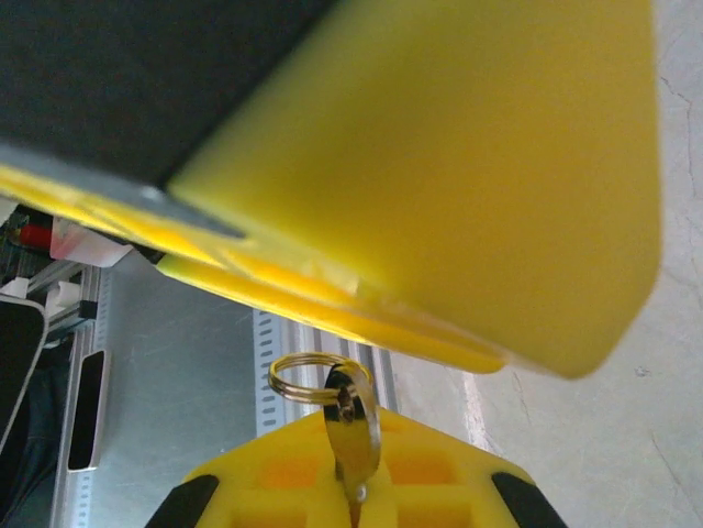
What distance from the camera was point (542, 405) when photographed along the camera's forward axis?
0.268 metres

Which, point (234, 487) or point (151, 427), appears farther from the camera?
point (151, 427)

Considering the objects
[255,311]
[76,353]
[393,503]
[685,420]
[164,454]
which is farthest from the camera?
[76,353]

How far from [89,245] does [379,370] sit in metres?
0.520

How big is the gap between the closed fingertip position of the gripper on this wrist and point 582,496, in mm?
224

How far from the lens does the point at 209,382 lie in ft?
1.573

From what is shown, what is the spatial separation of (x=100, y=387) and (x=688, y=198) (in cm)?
69.6

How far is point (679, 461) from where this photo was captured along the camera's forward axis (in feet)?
0.731

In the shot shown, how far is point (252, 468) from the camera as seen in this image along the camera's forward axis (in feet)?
0.217

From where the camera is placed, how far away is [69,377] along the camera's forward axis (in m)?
0.697

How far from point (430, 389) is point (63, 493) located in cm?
61.4

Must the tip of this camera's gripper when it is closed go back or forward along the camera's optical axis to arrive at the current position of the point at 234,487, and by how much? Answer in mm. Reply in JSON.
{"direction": "back", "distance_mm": 32}

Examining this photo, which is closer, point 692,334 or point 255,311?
point 692,334

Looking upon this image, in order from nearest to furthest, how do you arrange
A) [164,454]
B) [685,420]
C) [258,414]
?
[685,420], [258,414], [164,454]

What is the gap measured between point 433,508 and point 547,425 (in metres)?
0.244

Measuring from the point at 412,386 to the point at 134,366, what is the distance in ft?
1.403

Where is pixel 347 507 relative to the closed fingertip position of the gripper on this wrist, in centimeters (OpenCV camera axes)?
(-0.1, -0.3, -3.6)

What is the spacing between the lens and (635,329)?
0.248 m

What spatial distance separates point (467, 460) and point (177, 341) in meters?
0.525

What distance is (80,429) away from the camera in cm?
61.9

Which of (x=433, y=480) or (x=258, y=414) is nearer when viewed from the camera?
(x=433, y=480)

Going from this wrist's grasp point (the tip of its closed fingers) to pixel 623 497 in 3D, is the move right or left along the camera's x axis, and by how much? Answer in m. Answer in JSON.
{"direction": "right", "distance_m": 0.150}

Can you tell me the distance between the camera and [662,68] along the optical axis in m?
0.272

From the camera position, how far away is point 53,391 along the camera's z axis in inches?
28.54

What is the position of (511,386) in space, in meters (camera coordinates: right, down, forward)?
(0.109, 0.080, 0.283)

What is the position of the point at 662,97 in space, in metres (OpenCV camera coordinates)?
(0.198, -0.105, 0.268)

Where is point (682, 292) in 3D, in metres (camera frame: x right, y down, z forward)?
(0.188, 0.015, 0.239)
